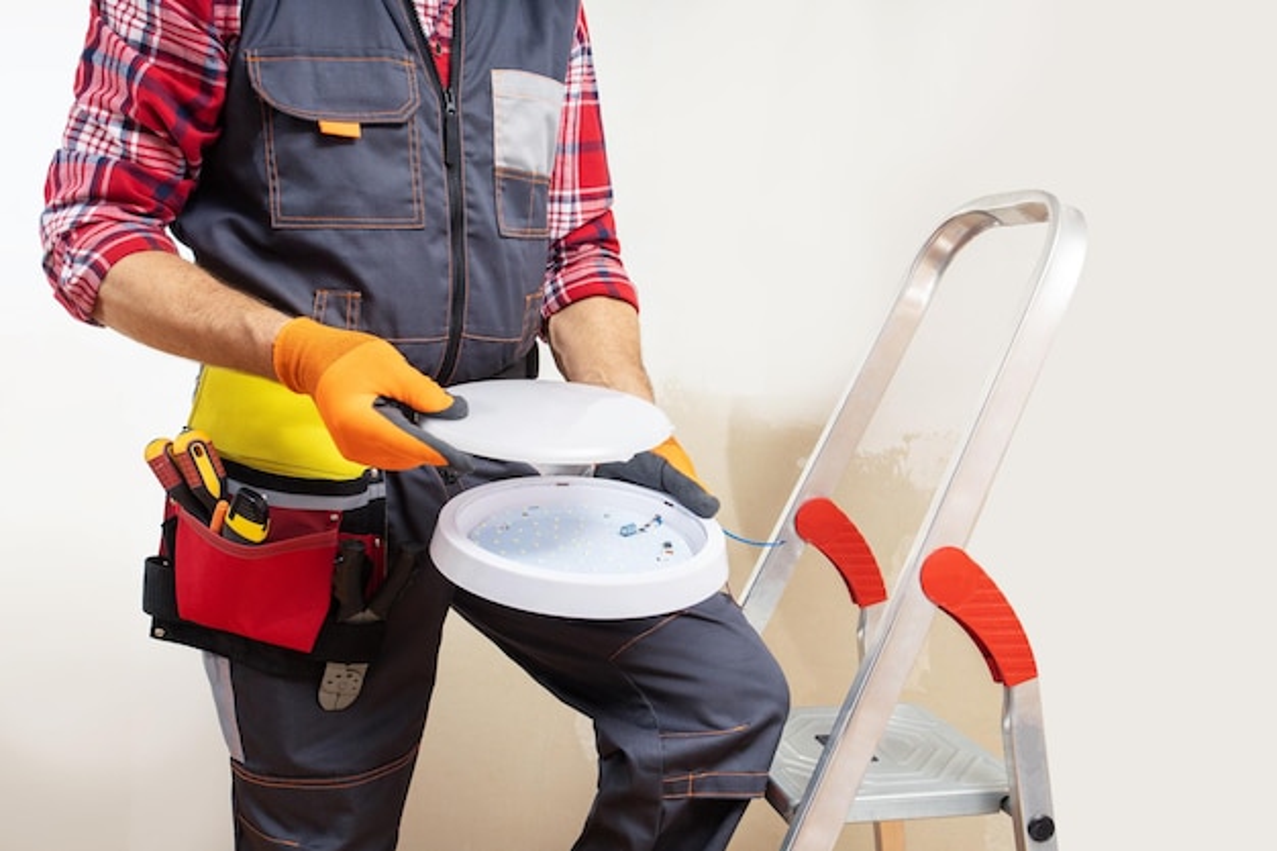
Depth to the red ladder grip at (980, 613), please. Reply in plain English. Looking through the camera, the red ladder grip at (980, 613) is about 1.69 m away.
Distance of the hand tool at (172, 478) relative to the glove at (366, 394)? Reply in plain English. The glove at (366, 394) and the hand tool at (172, 478) are 0.28 m apart.
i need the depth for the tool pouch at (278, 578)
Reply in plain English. The tool pouch at (278, 578) sits 1.68 m from the camera.
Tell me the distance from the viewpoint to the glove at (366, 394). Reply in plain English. Measured from the camera, the glove at (366, 394) is 1.48 m away.
